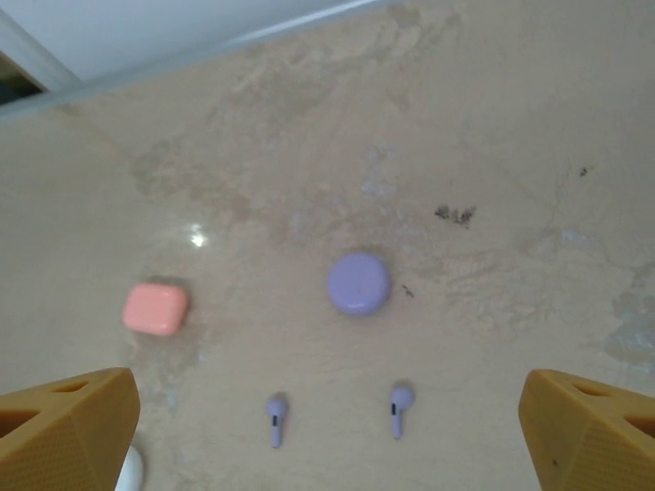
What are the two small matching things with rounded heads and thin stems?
They are a pair of wireless earbuds.
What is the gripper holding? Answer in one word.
Nothing
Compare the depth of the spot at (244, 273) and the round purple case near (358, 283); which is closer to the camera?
the round purple case near (358, 283)
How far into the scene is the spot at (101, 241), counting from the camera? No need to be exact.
431 mm
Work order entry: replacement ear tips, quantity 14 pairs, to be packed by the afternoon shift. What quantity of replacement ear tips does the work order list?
14 pairs
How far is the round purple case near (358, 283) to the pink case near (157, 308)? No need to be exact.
183 mm
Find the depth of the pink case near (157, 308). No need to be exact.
352 mm
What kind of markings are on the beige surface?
Dark specks and blotchy stains
